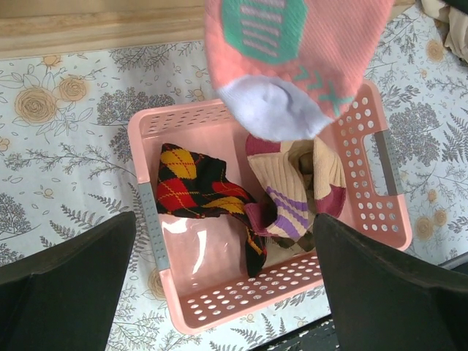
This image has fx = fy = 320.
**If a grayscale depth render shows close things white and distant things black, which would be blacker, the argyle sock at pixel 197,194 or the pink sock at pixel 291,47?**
the argyle sock

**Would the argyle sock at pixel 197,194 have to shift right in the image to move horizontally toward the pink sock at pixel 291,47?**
yes

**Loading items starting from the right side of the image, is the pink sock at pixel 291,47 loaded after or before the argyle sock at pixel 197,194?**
before

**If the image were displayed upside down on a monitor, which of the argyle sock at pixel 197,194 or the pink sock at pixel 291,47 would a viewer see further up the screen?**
the argyle sock

